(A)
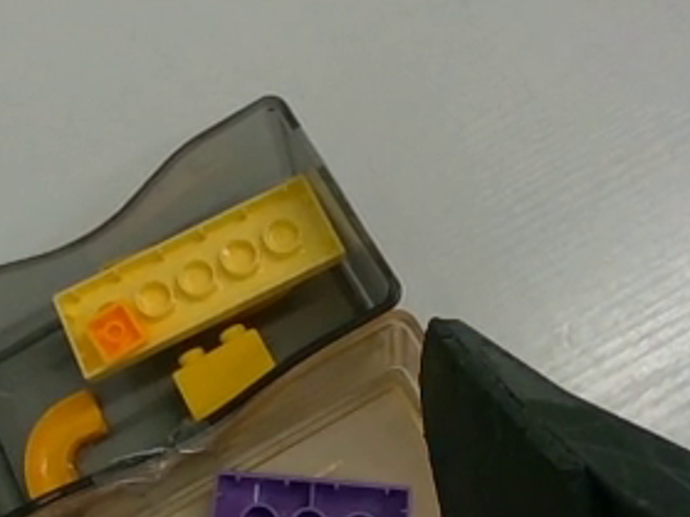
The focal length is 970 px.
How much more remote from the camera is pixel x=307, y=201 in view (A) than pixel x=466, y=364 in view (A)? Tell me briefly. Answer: 20 cm.
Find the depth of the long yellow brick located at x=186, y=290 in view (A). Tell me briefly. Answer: Approximately 32 cm.
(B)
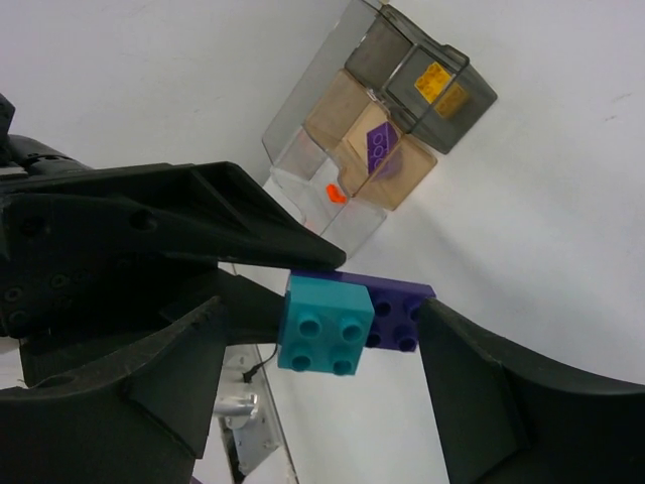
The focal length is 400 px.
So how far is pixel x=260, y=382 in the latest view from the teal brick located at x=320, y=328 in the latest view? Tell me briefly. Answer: Looks like 42 cm.
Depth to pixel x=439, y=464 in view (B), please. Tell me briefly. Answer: 33 cm, roughly.
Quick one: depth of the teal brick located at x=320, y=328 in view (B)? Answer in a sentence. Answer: I'd say 14 cm.
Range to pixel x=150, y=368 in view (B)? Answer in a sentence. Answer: Pixel x=150, y=368 in view (B) sits about 8 cm away.
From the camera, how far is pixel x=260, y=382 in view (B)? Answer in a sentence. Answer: It's 53 cm away.
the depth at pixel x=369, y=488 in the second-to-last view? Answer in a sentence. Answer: That's 31 cm.
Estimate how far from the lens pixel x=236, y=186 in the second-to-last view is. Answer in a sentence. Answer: Its depth is about 33 cm.
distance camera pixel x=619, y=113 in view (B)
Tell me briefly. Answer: Close to 30 cm.
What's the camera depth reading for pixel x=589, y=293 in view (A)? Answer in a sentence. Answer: I'd estimate 35 cm.
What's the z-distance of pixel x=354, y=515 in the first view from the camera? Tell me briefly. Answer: Close to 31 cm.
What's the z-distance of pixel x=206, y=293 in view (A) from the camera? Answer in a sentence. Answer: I'd say 32 cm.
